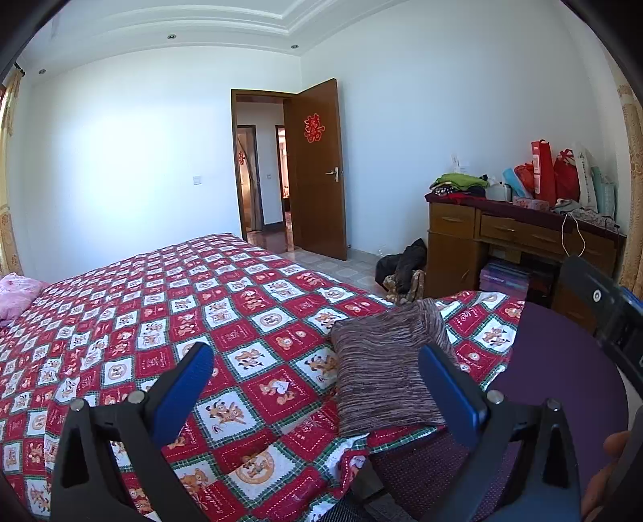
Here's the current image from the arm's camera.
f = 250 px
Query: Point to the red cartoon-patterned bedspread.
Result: <201, 305>
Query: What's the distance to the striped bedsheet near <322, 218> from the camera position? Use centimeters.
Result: striped bedsheet not found
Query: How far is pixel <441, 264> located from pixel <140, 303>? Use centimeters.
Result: 144.2cm
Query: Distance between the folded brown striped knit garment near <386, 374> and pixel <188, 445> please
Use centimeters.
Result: 29.9cm
